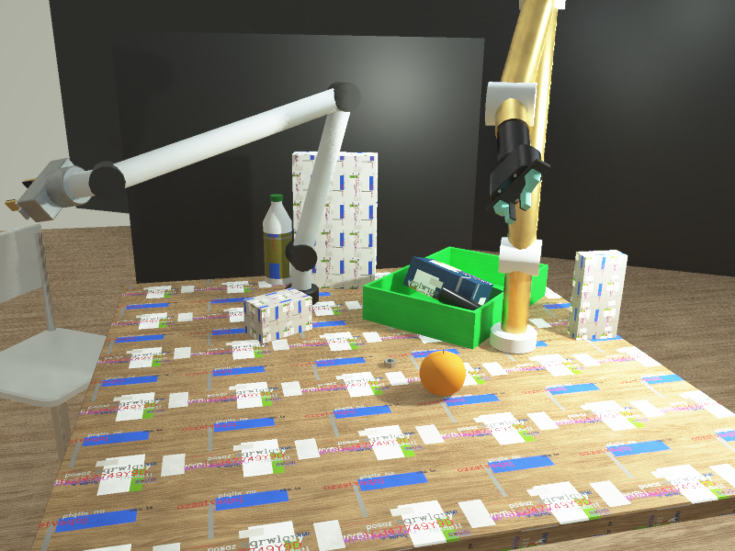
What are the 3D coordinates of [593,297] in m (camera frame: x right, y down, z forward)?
(0.441, 0.044, 1.283)

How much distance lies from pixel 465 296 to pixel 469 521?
62.5 cm

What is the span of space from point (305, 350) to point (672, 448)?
0.642 m

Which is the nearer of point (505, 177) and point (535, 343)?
point (505, 177)

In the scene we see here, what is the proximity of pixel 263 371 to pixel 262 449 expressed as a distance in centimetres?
24.7

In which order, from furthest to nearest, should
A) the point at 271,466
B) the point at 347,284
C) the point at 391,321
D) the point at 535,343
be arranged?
1. the point at 347,284
2. the point at 391,321
3. the point at 535,343
4. the point at 271,466

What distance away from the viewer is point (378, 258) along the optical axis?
204.7 centimetres

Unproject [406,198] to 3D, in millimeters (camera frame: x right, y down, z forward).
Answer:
(119, -234, 2008)

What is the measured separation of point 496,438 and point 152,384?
0.574 meters

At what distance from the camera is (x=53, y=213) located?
1178 millimetres

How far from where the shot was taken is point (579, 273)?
128.1 centimetres

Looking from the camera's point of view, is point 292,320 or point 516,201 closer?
point 516,201

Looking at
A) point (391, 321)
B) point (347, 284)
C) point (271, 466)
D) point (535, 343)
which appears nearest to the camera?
point (271, 466)

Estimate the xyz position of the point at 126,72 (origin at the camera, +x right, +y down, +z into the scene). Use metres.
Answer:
(-0.632, -0.533, 1.724)

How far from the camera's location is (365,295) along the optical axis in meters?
1.381

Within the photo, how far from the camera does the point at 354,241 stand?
5.072ft

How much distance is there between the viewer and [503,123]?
964 millimetres

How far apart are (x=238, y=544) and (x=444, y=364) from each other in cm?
43.8

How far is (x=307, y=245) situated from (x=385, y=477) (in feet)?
2.198

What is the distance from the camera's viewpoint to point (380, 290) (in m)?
1.354

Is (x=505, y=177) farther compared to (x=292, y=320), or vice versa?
(x=292, y=320)

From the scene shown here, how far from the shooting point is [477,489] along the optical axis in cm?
84.9

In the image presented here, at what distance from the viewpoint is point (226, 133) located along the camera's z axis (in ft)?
4.056
